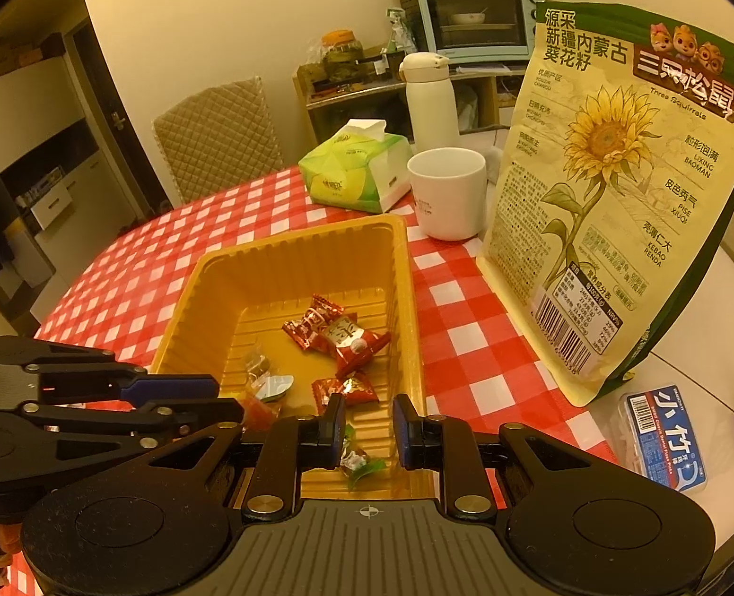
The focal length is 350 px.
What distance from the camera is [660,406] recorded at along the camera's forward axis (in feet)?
0.550

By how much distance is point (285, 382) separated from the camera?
0.256m

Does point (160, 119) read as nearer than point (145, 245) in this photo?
No

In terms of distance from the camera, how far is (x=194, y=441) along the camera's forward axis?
0.079 m

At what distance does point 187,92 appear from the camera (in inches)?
43.46

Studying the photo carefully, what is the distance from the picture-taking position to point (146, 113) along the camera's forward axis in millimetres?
1117

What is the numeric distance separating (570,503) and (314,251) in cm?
31.1

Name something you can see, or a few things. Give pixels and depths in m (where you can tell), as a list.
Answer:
- padded chair (218,133): 1.086 m
- blue floss-pick box (663,440)
- green-wrapped candy (362,463): 0.213 m

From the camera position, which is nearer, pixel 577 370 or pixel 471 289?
pixel 577 370

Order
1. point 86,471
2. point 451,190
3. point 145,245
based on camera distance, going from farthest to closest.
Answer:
1. point 145,245
2. point 451,190
3. point 86,471

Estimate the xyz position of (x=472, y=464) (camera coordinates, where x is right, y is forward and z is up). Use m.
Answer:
(0.023, 0.068, -0.036)

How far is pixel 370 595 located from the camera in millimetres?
35

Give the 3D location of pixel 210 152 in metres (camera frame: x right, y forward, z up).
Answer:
(-0.565, 1.120, 0.534)

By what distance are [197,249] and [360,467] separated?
1.458ft

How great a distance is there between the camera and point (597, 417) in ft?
0.664

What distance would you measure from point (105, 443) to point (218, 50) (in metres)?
1.450

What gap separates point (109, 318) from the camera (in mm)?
447

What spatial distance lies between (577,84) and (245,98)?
1.162m
